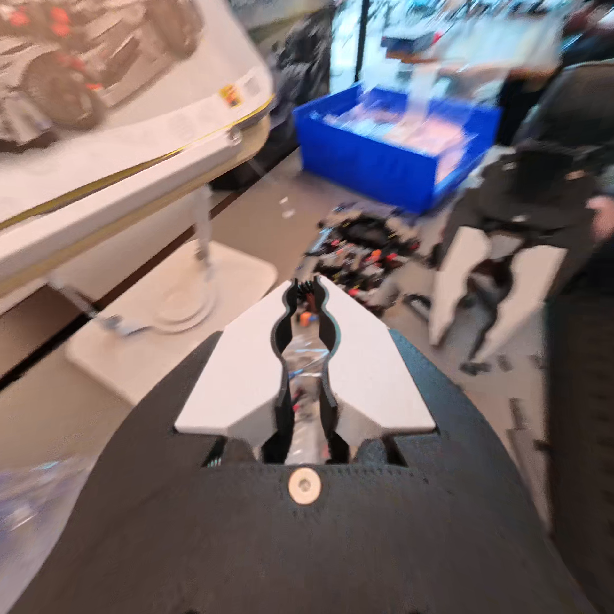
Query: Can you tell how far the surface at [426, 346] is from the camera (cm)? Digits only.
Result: 29.5
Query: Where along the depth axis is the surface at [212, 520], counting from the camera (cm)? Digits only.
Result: 4.5
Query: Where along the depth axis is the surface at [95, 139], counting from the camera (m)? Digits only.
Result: 0.164
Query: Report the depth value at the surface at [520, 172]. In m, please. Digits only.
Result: 0.197
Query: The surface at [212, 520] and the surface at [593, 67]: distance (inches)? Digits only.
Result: 8.8
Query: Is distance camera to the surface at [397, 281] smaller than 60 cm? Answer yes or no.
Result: Yes
